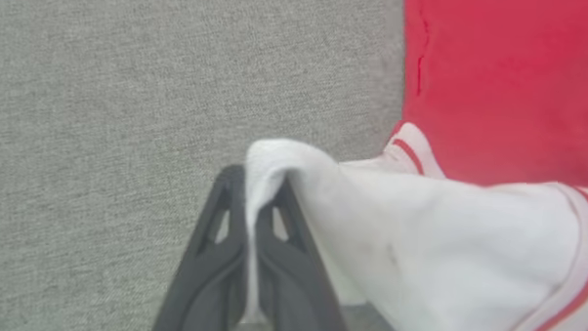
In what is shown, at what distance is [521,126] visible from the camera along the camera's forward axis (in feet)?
0.632

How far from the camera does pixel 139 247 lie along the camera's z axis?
0.539ft

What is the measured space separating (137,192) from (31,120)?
0.061m

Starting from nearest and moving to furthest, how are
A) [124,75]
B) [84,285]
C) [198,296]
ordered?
1. [198,296]
2. [84,285]
3. [124,75]

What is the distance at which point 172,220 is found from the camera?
0.170m

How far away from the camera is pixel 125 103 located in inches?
7.75

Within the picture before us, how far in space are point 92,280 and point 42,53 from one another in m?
0.117

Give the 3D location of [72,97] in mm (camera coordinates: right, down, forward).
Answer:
(-95, -29, 198)

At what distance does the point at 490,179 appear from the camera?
6.89 inches

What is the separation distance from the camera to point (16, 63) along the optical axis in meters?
0.210

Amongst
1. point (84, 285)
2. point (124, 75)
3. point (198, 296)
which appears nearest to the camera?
point (198, 296)

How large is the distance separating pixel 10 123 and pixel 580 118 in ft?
0.765

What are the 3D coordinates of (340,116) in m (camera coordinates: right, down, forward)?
(0.018, -0.020, 0.194)

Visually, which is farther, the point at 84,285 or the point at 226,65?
the point at 226,65

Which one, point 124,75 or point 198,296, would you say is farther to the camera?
point 124,75

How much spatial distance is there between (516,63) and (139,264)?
7.00 inches

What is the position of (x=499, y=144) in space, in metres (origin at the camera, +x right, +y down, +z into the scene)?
(0.079, -0.008, 0.187)

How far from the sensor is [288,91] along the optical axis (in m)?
0.200

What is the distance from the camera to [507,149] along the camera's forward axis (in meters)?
0.185

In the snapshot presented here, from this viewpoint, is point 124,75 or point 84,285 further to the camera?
point 124,75

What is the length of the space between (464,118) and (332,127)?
0.053 meters

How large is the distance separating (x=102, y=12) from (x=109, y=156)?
0.296ft

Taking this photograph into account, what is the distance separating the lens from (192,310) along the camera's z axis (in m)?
0.069
